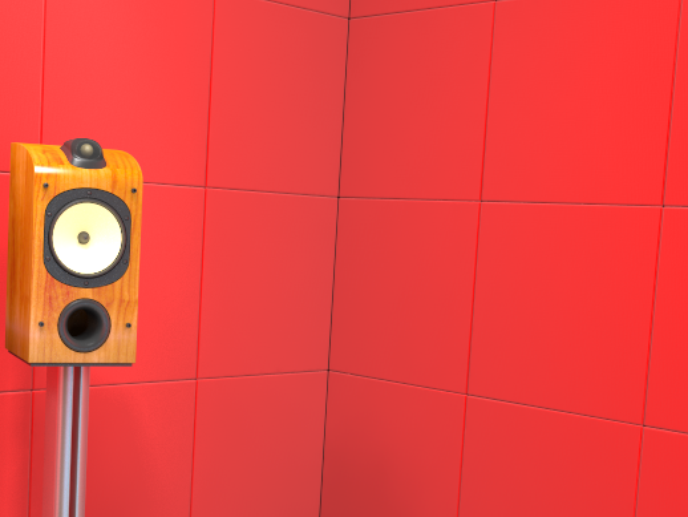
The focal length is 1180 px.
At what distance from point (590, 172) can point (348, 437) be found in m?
1.04

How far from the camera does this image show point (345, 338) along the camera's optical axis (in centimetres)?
338

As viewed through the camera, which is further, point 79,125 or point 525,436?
point 525,436

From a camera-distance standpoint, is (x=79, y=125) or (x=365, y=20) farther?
(x=365, y=20)

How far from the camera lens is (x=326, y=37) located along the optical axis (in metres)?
3.33

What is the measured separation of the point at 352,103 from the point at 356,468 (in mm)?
1035

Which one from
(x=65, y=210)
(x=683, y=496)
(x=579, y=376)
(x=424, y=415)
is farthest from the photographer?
(x=424, y=415)

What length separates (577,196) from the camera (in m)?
2.88

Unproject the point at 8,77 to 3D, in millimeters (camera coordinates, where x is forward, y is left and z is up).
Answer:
(2610, 747, 402)

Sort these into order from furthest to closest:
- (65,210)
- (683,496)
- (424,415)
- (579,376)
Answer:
(424,415) → (579,376) → (683,496) → (65,210)

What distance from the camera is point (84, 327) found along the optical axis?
7.77ft

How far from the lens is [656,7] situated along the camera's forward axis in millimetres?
2755

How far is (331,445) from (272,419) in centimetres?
23

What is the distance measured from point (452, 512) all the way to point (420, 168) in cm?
92

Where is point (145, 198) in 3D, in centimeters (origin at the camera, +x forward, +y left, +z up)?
(290, 49, 15)

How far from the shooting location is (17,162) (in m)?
2.22

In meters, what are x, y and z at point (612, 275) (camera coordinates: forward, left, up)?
(2.81, -0.62, -0.04)

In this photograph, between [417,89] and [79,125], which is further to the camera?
[417,89]

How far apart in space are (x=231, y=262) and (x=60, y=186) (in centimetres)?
105

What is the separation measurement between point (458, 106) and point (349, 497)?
3.72 feet

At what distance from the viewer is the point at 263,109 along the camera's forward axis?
3.18 metres

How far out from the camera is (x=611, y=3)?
2.83 meters

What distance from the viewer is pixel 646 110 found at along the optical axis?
9.07ft
